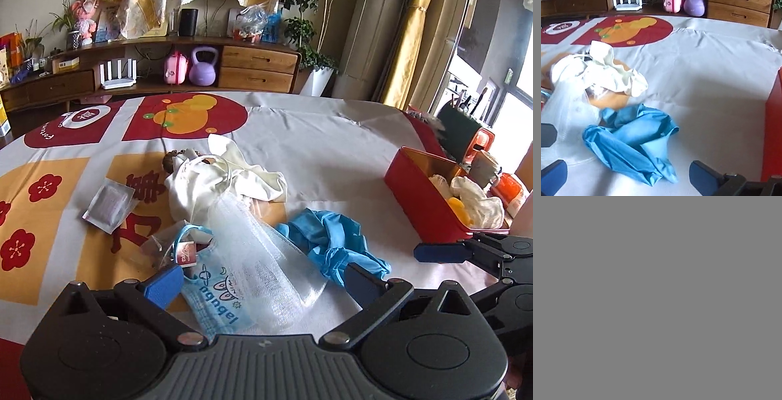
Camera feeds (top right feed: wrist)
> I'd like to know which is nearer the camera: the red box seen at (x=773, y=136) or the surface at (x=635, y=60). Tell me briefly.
The red box seen at (x=773, y=136), I think.
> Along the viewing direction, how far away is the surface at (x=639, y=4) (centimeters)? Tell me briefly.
Somewhere near 173.7 cm.
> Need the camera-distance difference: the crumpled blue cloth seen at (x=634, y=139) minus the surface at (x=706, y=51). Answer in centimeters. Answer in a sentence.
I'd say -20.1 cm.
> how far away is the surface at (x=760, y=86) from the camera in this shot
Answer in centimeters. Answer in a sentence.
Its depth is about 32.9 cm.
